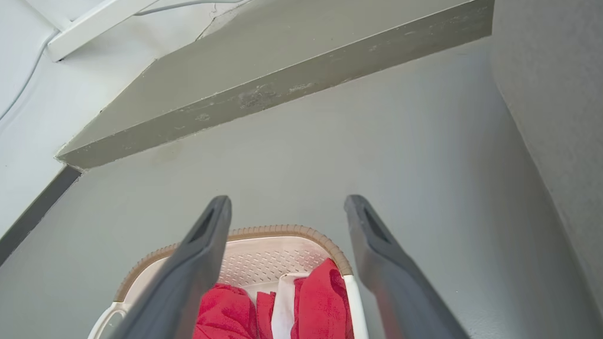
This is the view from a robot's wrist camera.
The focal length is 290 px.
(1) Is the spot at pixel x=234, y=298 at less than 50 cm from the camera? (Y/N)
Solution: Y
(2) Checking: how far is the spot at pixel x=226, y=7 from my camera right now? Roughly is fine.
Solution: roughly 80 cm
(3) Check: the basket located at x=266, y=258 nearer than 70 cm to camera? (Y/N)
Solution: Y
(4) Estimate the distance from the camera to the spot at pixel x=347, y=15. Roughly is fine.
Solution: roughly 54 cm
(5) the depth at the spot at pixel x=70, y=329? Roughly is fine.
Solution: roughly 50 cm
